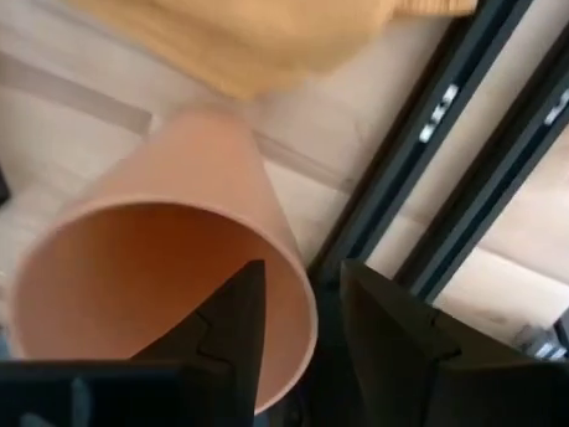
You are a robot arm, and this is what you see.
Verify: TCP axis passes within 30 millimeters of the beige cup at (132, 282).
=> No
